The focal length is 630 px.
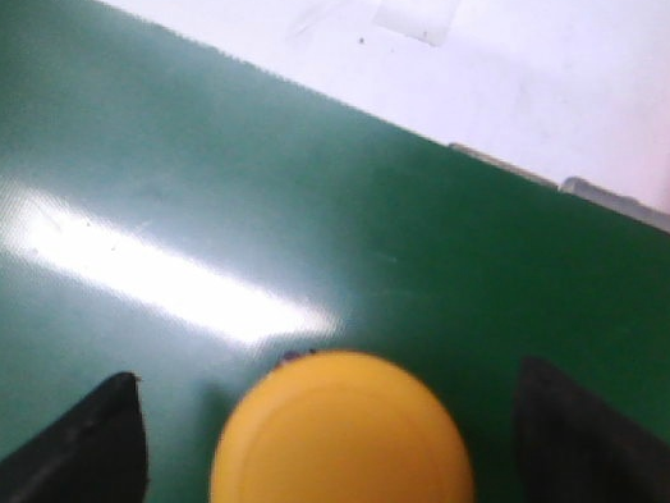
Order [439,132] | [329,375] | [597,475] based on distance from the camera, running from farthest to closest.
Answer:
[439,132] > [329,375] > [597,475]

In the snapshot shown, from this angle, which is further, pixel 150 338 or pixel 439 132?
pixel 439 132

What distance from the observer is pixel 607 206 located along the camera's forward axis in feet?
0.582

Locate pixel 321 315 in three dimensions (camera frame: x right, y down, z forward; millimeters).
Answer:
(-4, 17, 171)

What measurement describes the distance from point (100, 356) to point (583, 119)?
20.2 cm

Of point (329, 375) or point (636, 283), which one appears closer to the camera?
point (329, 375)

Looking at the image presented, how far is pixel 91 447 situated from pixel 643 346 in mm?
142

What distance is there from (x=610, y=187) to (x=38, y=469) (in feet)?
0.755

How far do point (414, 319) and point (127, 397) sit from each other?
0.088 meters

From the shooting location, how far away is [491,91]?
0.846ft

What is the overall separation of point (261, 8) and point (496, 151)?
0.375 feet

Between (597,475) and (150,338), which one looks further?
(150,338)

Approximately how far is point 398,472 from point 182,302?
8.4cm

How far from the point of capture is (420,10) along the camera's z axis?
0.868 feet

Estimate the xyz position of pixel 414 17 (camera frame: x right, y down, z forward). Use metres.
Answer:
(0.033, -0.098, 0.264)

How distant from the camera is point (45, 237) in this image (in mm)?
174

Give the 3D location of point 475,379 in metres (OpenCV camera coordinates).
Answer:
(0.037, 0.034, 0.168)

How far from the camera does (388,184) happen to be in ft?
0.582

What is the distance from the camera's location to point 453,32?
0.263 meters

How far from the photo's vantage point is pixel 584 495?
0.294ft

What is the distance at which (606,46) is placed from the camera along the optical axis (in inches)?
10.35

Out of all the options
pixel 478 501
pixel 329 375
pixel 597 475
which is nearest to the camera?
pixel 597 475

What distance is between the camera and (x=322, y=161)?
0.585ft
